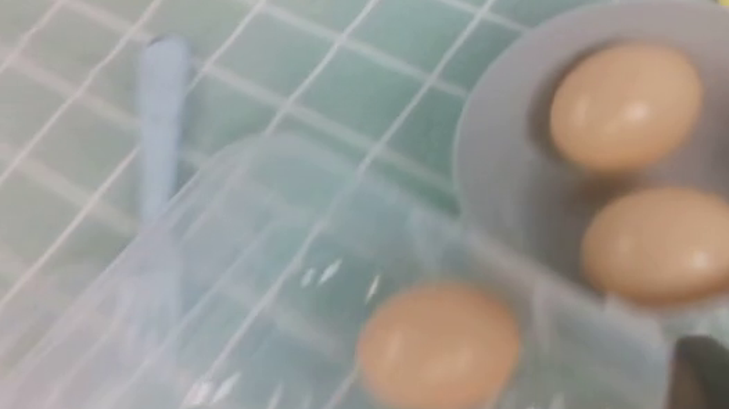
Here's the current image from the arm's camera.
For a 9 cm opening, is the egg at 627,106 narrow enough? yes
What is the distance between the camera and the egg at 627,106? 259 mm
